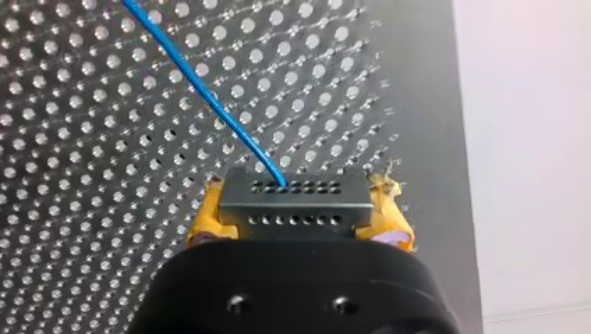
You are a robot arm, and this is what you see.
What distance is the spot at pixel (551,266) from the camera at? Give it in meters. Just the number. 0.353
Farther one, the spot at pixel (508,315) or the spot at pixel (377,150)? spot at pixel (508,315)
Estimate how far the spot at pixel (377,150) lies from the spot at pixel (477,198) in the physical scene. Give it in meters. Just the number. 0.093
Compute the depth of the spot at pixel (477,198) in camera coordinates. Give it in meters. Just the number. 0.331
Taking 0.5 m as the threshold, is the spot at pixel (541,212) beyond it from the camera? no
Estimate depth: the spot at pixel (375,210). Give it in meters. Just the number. 0.121
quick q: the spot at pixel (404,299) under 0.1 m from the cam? yes
